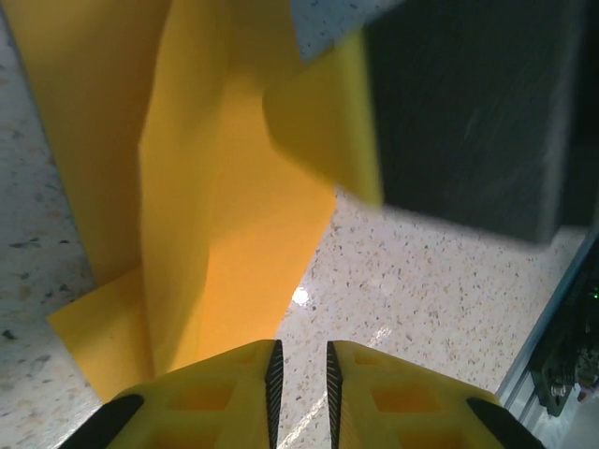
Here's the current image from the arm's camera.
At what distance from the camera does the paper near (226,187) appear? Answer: 5.4 in
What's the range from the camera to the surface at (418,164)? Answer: 2.8 in
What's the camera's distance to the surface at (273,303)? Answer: 6.0 in
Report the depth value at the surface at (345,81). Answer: 2.6 in
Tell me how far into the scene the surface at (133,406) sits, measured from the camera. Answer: 2.4 in
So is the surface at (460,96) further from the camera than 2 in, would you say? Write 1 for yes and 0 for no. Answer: 1
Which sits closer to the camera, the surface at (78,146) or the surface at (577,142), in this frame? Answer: The surface at (577,142)
